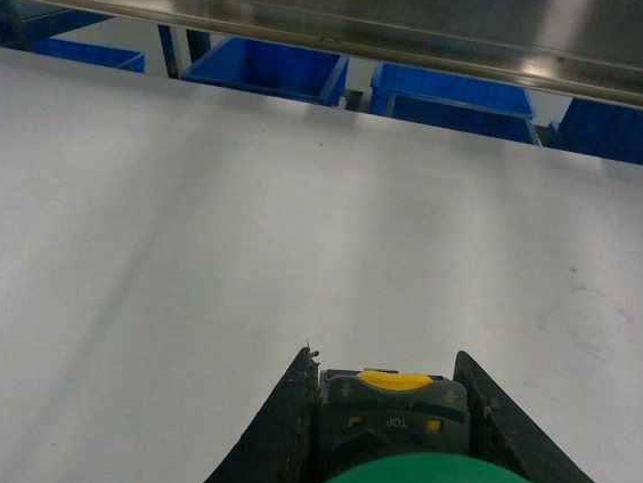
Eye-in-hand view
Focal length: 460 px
point x=377, y=149 z-depth (cm): 46.6
camera depth of point x=637, y=155 (cm): 72.4
line length point x=128, y=289 to point x=48, y=121 (cm): 23.6
point x=144, y=260 vs point x=567, y=464 closest: point x=567, y=464
point x=438, y=275 depth from viewpoint (cm): 36.3
estimated depth of point x=48, y=121 (cm): 46.0
